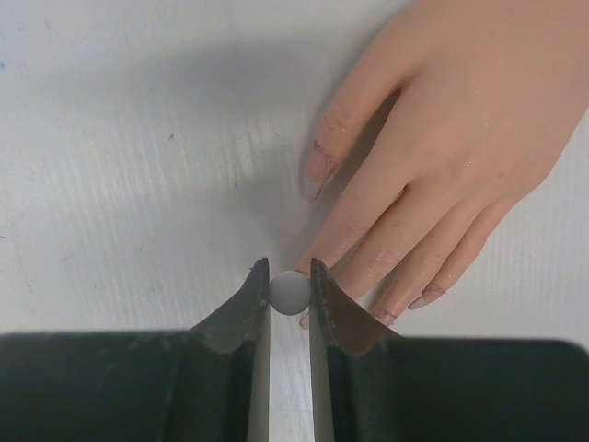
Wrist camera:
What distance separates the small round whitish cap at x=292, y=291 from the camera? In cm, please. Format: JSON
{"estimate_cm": 12.8}
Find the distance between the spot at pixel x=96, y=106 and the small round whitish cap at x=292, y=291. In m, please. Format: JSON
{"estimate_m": 0.120}
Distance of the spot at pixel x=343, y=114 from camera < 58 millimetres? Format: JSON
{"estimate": false}
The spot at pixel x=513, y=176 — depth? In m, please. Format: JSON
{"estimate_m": 0.134}
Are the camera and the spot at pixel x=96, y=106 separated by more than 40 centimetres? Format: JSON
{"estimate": false}
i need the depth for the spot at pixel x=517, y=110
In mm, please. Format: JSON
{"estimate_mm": 124}
